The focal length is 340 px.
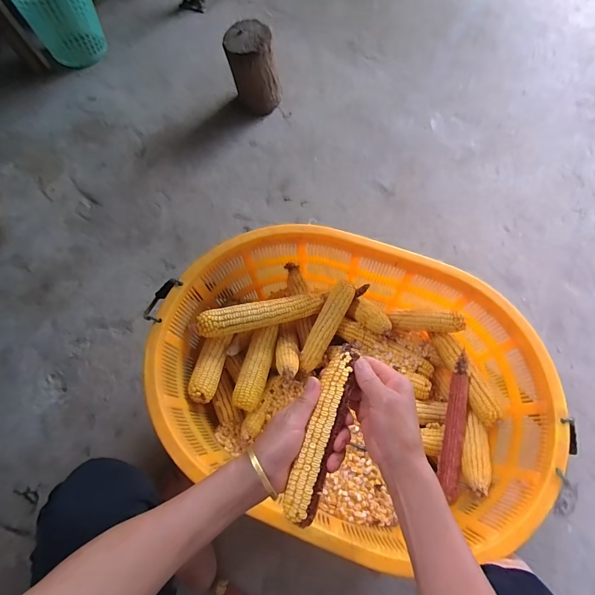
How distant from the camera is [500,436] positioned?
0.59 m

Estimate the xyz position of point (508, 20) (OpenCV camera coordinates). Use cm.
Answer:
(88.3, -115.0, 146.9)

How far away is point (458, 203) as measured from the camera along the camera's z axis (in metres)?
1.07

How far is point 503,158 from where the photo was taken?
1.16m

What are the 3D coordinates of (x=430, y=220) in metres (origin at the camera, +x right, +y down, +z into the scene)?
(0.406, -0.230, 1.046)

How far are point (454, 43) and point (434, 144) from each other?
0.58 meters

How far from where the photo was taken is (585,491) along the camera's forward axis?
2.428 feet

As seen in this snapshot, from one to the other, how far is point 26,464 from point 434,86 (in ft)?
5.62

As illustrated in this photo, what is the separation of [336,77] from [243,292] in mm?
1004

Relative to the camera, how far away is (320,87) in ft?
4.15

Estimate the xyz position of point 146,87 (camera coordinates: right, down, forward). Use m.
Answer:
(-0.569, -0.788, 1.345)

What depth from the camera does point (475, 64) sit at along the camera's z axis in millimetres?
1372

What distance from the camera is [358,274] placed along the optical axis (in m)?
0.69

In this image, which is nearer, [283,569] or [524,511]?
[524,511]

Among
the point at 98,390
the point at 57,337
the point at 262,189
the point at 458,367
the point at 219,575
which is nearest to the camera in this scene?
the point at 458,367

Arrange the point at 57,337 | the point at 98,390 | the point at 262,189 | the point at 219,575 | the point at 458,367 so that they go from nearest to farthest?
the point at 458,367
the point at 219,575
the point at 98,390
the point at 57,337
the point at 262,189

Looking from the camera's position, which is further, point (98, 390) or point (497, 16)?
point (497, 16)

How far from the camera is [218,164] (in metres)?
1.13

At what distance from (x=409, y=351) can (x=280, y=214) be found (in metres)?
0.59

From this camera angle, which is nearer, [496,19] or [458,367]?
[458,367]

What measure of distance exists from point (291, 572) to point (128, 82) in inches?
65.66

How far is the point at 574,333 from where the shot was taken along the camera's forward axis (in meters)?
0.91

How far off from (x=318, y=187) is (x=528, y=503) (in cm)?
92.9
